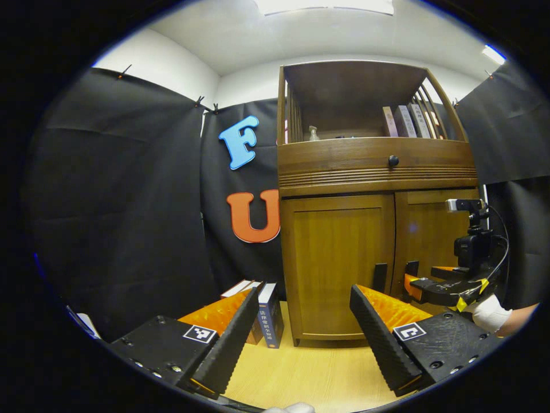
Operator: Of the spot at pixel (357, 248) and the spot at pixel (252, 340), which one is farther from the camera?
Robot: Farther: the spot at pixel (252, 340)
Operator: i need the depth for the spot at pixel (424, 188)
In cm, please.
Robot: Depth: 31.7 centimetres.
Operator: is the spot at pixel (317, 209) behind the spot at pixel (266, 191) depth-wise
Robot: no
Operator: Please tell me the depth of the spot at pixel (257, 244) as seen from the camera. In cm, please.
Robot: 91.5 centimetres or so.
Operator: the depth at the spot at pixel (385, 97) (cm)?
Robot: 54.4 centimetres from the camera.
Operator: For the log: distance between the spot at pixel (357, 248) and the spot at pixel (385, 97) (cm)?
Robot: It's about 71.9 centimetres.
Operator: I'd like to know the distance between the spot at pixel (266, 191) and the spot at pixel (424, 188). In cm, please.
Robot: Around 70.4 centimetres.
